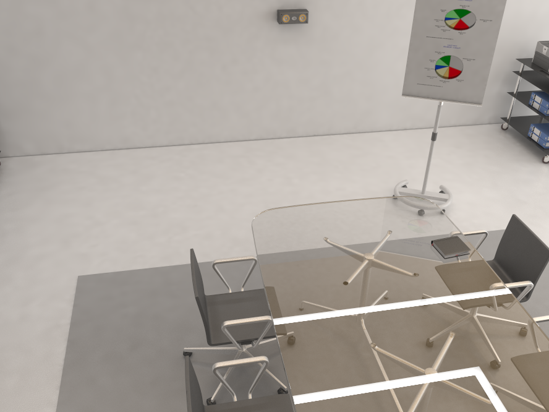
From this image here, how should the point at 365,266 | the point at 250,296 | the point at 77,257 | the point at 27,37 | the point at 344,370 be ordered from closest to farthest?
the point at 344,370, the point at 365,266, the point at 250,296, the point at 77,257, the point at 27,37

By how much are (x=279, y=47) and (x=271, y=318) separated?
11.6 feet

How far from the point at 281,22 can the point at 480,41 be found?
2016mm

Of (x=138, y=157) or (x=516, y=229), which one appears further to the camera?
(x=138, y=157)

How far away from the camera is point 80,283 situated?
4.16m

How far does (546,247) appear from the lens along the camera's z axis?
3.28 m

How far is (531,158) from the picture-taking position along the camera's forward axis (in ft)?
19.6

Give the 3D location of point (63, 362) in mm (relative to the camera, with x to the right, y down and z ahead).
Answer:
(-1343, 997, 3528)

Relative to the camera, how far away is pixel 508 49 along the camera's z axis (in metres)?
6.21

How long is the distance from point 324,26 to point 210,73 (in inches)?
50.4

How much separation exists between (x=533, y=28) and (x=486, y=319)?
14.9 ft

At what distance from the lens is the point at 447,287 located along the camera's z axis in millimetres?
3090

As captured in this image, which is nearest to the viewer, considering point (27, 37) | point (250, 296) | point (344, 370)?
point (344, 370)

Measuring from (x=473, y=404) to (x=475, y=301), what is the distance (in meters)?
0.70

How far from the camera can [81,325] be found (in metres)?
3.80

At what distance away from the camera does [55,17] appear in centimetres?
516

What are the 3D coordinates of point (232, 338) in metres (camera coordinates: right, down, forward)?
(-0.23, 0.73, 3.02)

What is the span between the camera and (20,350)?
3613 mm

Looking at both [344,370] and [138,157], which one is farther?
[138,157]

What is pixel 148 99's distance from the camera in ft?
18.9

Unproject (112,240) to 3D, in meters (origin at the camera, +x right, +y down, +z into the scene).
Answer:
(-1.36, 0.29, 4.62)

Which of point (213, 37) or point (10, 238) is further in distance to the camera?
point (213, 37)

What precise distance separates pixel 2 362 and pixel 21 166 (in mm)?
2666
